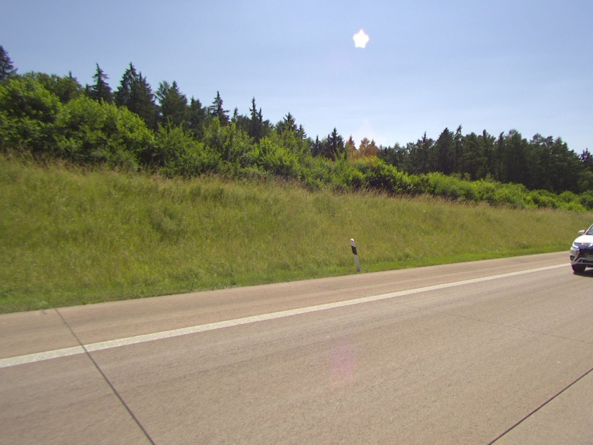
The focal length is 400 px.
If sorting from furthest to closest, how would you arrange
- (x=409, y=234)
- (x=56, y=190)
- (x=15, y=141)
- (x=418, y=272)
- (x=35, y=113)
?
(x=409, y=234), (x=35, y=113), (x=15, y=141), (x=56, y=190), (x=418, y=272)

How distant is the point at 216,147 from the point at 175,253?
12.0 meters

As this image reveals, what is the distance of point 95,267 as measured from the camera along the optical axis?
10680 mm

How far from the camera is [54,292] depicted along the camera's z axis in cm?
902

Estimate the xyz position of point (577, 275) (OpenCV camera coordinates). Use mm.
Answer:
(7835, 1423, 10581)

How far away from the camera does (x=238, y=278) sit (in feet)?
33.4

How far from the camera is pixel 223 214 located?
1579 centimetres

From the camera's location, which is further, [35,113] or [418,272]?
[35,113]

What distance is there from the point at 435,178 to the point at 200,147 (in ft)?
65.4

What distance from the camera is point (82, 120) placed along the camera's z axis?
18.4 metres

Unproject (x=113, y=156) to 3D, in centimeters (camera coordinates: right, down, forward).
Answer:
(-777, -272, 1759)

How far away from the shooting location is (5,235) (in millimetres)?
10976

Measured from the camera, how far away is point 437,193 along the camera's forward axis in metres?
31.6

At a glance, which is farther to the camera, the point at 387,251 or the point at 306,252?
the point at 387,251

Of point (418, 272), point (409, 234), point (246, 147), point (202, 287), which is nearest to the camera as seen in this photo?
point (202, 287)

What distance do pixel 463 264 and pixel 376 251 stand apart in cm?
379

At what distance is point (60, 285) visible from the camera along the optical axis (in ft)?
31.2

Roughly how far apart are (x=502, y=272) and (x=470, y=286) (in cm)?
307

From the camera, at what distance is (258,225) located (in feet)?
52.5

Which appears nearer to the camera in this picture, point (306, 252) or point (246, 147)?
point (306, 252)

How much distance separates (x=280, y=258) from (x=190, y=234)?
316cm

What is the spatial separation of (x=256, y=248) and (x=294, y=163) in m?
11.6

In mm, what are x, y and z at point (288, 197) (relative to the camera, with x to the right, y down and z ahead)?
(-327, -1136, 18776)
